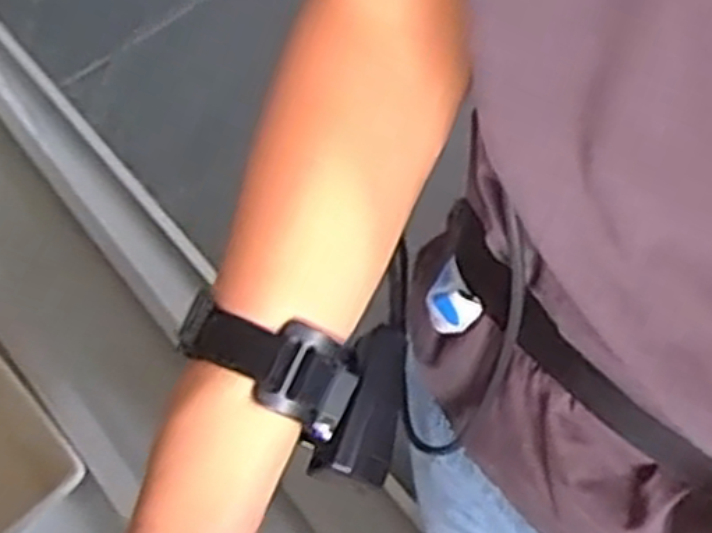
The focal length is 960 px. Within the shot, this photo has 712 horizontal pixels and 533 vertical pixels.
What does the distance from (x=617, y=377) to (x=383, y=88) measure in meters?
0.151

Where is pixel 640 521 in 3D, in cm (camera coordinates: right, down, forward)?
(11.1, 10.0, 36.2)

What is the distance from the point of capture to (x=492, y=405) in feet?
1.428

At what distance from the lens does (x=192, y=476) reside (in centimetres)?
36.5

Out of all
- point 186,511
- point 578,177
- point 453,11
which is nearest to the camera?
point 578,177

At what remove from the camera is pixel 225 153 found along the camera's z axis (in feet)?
6.250

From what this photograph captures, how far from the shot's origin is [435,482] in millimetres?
531

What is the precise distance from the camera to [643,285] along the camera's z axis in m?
0.311

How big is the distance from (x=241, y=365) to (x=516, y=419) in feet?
0.412

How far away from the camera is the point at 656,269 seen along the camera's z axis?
11.96 inches

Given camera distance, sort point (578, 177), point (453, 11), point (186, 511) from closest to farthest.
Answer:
point (578, 177) → point (186, 511) → point (453, 11)

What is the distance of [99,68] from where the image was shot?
1871 millimetres

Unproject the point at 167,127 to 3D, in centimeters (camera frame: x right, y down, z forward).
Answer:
(-34.8, -26.2, 187.9)

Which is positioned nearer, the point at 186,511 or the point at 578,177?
the point at 578,177

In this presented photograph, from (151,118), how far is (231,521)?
1.583m

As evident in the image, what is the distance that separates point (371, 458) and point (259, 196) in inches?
4.75

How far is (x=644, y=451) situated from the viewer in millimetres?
370

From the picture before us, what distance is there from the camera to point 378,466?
16.37 inches

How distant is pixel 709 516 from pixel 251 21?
70.01 inches

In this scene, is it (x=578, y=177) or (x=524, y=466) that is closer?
(x=578, y=177)

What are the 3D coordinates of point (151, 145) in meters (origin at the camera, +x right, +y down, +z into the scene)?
(-0.373, -0.224, 1.850)

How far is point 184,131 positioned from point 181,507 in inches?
62.38
